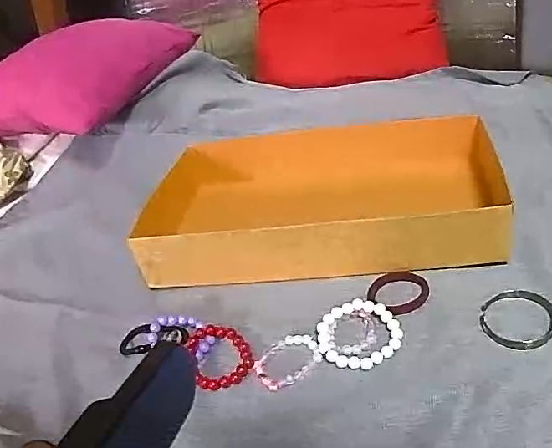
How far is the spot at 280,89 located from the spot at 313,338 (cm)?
64.3 cm
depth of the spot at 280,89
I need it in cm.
95.4 cm
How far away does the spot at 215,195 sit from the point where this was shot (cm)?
65.6 cm
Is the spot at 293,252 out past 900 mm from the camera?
no
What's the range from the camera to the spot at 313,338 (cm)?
41.3 cm
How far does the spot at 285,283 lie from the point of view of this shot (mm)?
482 mm
